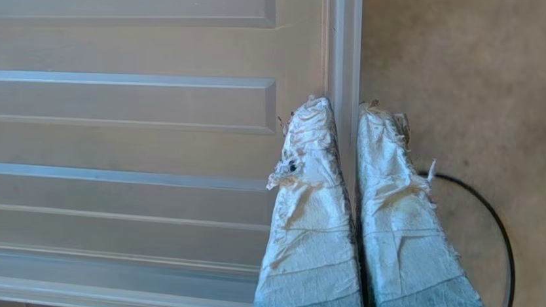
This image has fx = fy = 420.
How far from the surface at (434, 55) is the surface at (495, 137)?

5.1 inches.

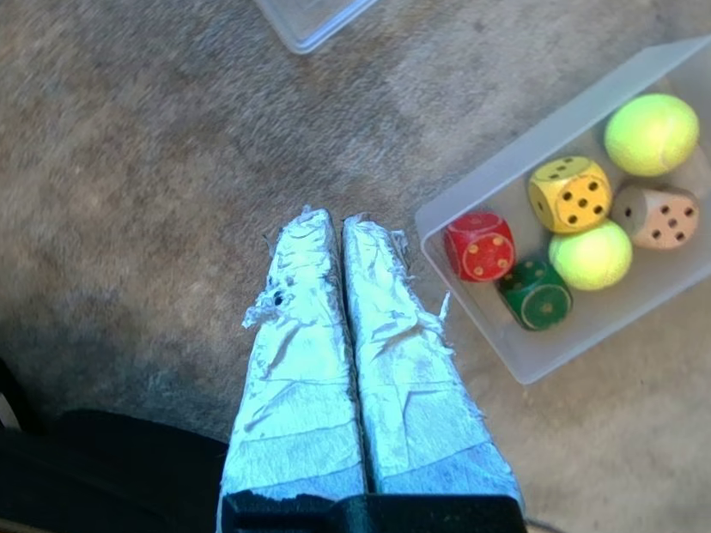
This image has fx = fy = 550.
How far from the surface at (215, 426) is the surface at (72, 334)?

6.8 inches.

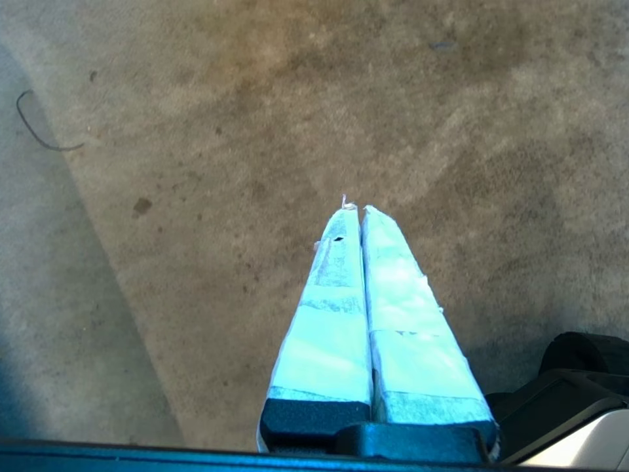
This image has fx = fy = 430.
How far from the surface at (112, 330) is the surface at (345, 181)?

14.2 inches.

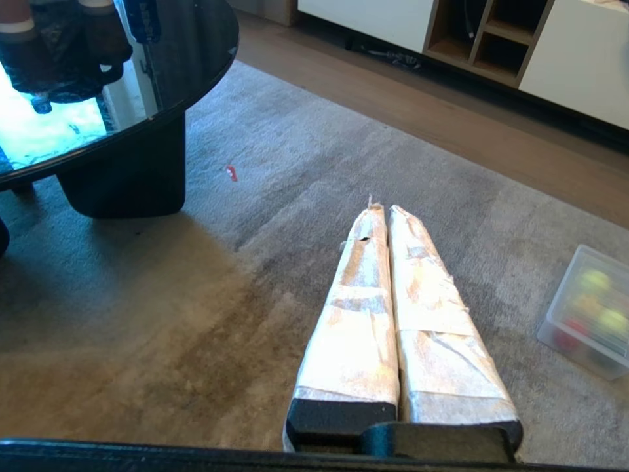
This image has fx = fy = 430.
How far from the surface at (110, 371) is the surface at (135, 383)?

2.1 inches.

